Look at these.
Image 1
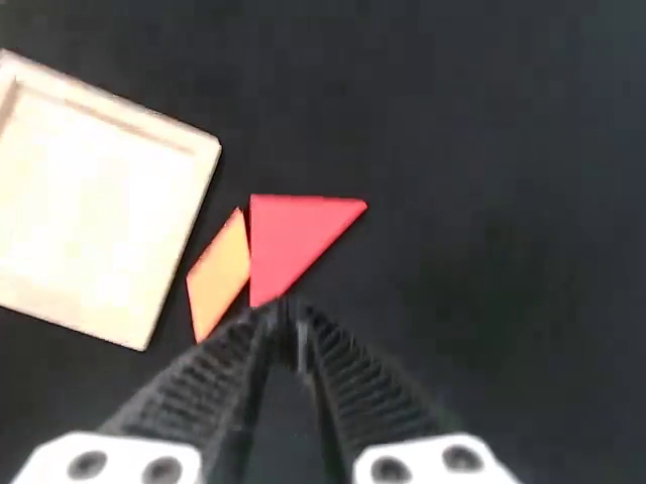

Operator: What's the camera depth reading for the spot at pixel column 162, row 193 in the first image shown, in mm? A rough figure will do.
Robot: Around 251 mm.
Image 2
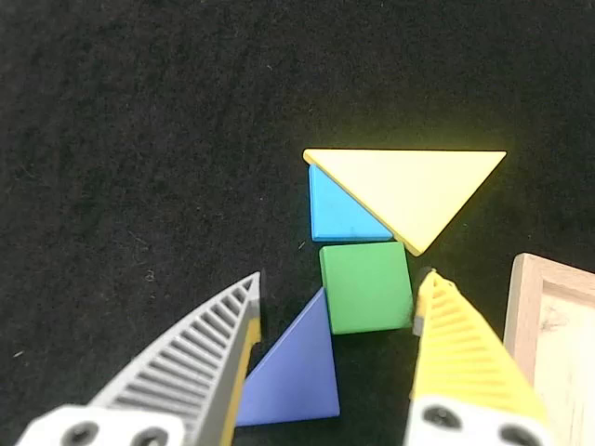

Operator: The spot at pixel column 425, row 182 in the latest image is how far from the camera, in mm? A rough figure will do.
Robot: Around 191 mm.
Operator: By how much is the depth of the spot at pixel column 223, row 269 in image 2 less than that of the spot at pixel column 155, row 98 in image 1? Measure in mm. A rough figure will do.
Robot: 80 mm.
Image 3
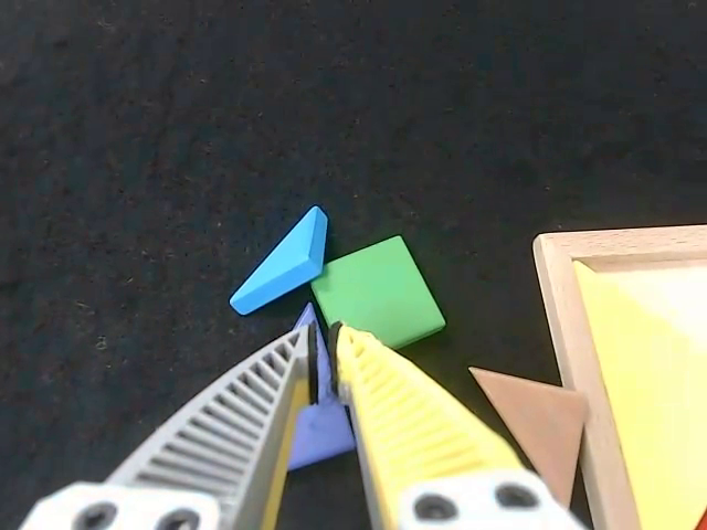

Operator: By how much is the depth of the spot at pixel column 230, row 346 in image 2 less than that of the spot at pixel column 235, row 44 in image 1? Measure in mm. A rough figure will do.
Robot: 172 mm.
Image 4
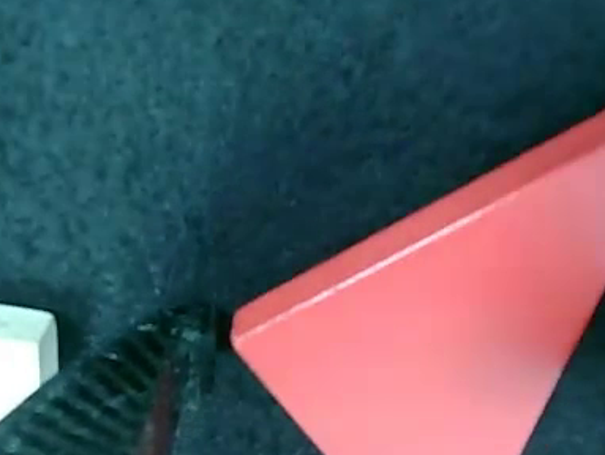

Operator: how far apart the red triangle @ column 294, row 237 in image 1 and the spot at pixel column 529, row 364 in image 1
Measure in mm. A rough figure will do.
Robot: Around 165 mm.
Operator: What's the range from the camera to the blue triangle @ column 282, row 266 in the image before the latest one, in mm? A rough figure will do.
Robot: Around 165 mm.
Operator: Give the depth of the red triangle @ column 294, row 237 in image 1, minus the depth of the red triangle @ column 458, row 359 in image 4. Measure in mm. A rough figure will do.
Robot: 151 mm.
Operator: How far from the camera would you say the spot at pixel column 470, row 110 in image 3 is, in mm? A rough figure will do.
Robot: Around 210 mm.
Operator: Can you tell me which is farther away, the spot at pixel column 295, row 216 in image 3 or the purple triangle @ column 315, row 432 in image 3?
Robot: The spot at pixel column 295, row 216 in image 3.
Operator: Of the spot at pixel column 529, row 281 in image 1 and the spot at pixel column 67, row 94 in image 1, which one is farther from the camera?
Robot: The spot at pixel column 529, row 281 in image 1.
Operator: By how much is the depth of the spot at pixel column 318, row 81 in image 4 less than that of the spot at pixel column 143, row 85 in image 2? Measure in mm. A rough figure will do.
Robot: 108 mm.
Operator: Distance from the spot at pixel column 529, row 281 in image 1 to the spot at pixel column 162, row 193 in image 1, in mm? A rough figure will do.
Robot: Around 227 mm.
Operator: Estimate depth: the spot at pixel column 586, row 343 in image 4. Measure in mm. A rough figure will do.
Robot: Around 116 mm.
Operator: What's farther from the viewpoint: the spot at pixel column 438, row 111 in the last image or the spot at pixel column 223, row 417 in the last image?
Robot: The spot at pixel column 223, row 417 in the last image.
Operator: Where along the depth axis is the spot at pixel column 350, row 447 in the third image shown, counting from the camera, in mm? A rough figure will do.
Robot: Around 148 mm.
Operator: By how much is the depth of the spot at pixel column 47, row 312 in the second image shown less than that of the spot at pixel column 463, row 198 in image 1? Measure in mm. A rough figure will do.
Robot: 120 mm.
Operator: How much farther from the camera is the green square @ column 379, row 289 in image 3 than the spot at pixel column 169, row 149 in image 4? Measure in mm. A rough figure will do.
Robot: 69 mm.
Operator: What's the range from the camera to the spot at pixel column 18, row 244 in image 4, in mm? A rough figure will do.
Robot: Around 106 mm.
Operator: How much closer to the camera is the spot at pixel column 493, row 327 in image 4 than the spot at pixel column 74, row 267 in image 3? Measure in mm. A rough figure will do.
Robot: 74 mm.
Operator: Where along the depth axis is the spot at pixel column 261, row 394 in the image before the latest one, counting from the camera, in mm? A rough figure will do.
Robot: Around 104 mm.
